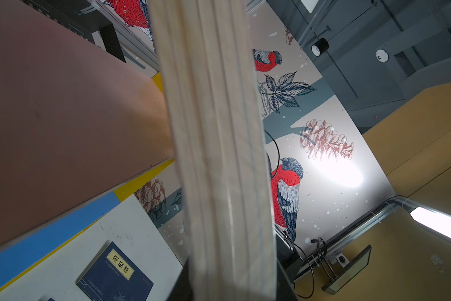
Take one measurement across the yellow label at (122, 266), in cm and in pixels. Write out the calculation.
True size ≈ 9.1 cm
Edge pixels: (109, 253), (131, 275)
Apparent size = √((131 - 109)² + (275 - 253)²) = 31 px
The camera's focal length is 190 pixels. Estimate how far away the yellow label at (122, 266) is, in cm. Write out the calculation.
Distance = focal length · true size / apparent size = 190 · 9.1 / 31 = 55.8 cm
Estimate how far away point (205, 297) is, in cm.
6.4
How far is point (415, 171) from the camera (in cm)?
92.0
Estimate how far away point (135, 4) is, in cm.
49.3
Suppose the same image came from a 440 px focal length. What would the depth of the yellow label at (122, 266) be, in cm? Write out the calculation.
Distance = focal length · true size / apparent size = 440 · 9.1 / 31 = 129.2 cm
